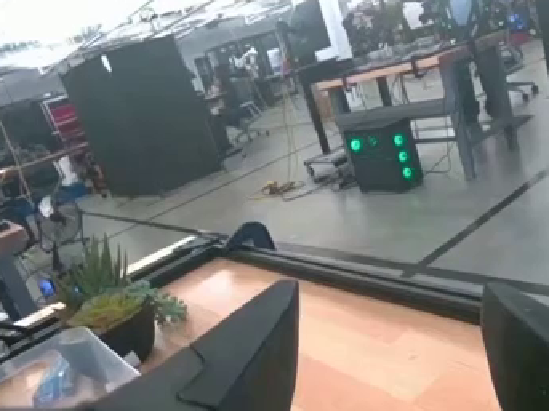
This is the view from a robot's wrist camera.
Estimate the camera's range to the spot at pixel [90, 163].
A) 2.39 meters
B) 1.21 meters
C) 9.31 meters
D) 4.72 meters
D
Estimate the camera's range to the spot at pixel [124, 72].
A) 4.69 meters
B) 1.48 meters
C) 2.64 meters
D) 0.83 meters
A
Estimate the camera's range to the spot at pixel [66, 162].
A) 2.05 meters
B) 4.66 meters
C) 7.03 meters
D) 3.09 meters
B
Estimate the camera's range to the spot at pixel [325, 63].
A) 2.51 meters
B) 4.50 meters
B
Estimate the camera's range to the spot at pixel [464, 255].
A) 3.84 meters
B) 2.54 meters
B
